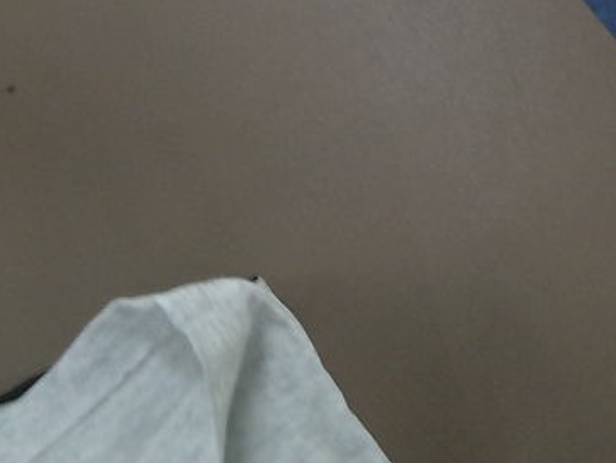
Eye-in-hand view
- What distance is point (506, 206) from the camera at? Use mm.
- About 272 mm.
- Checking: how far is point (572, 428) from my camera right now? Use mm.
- About 249 mm.
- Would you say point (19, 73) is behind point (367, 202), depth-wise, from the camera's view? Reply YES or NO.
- YES.
